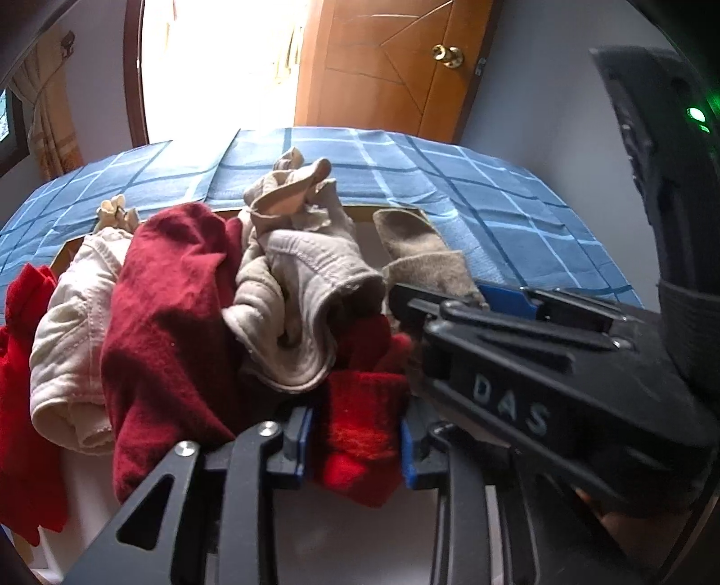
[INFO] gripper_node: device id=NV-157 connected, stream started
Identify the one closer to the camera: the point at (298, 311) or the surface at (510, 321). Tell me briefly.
The surface at (510, 321), by the look of it.
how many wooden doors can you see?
There's one wooden door, at the back.
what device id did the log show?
The device id in the log is NV-157.
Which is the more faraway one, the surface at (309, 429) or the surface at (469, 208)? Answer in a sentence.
The surface at (469, 208) is further.
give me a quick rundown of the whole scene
A black gripper is holding a red piece of fabric over a shallow container of folded or rolled red, maroon and beige cloth items. The container sits on a blue checked cloth. Behind it are a bright doorway, an open wooden door and a curtain on the left.
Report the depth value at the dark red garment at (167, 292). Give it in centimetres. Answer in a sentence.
It's about 8.0 centimetres away.
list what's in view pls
Red, maroon and beige cloth items in a shallow container, a blue checked cloth, a wooden door, a curtain and black gripper parts marked DAS.
